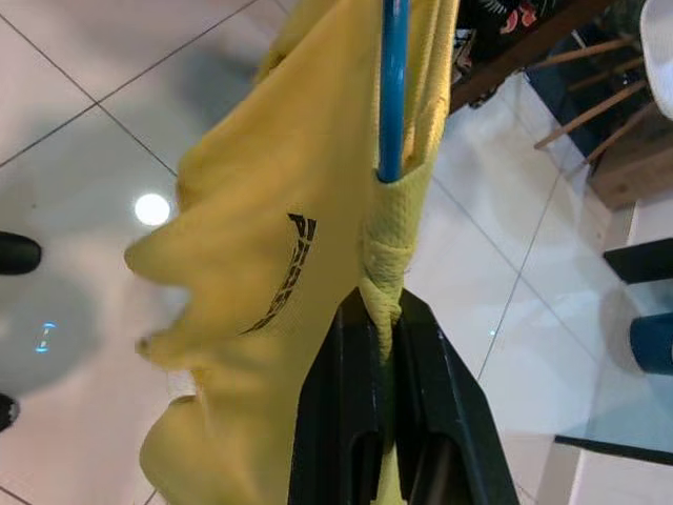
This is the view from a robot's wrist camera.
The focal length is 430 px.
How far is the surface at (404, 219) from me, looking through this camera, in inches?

3 in

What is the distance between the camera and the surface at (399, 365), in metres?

0.08 m

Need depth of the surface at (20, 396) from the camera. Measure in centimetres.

62 cm

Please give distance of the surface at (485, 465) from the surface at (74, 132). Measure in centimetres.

88 cm

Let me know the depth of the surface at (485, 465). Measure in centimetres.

6 cm

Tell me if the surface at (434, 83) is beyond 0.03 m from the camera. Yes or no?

yes

